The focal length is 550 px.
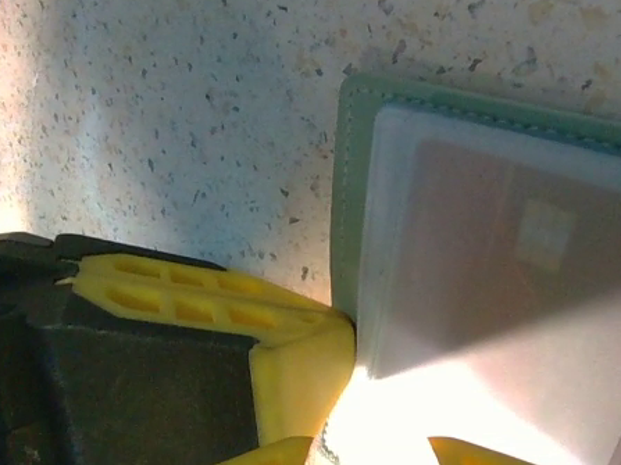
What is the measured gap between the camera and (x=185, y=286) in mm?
121

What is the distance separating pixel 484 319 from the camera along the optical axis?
0.331 ft

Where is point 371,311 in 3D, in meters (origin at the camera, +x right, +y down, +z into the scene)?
(0.014, 0.018, 0.124)

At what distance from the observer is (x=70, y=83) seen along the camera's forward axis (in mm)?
212

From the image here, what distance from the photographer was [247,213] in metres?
0.16

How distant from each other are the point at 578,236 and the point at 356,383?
69 mm

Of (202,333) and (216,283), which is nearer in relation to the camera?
(202,333)

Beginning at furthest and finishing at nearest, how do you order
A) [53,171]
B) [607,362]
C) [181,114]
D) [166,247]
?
[53,171]
[166,247]
[181,114]
[607,362]

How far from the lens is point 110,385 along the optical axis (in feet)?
0.30

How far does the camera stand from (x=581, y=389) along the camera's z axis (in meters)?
0.09

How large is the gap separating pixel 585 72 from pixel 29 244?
11.3 cm

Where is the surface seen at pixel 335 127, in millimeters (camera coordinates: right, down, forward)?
(6, -24, 127)

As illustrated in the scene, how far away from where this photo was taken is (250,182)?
0.15 metres

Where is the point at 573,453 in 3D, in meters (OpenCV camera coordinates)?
(0.048, 0.040, 0.093)

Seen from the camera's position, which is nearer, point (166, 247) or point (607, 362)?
point (607, 362)

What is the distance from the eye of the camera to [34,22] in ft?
0.72

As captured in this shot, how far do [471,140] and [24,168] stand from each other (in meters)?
0.23

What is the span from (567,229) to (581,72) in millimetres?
26

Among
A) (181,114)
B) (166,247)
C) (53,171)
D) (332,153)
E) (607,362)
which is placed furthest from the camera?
(53,171)

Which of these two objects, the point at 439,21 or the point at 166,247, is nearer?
the point at 439,21

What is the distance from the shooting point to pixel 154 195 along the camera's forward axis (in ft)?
0.62

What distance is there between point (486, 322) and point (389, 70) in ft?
0.18

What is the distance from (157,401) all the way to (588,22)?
0.10 m
